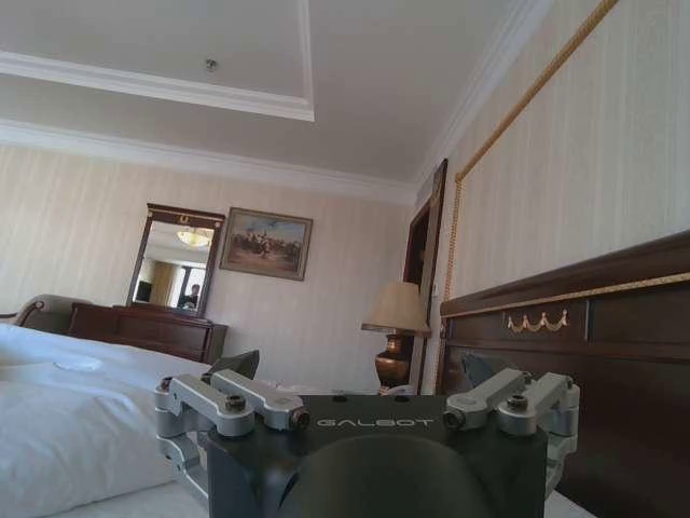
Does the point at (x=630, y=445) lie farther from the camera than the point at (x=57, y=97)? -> no
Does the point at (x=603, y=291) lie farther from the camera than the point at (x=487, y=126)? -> no
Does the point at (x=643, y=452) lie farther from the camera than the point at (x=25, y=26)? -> no
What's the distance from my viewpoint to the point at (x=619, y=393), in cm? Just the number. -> 86.8
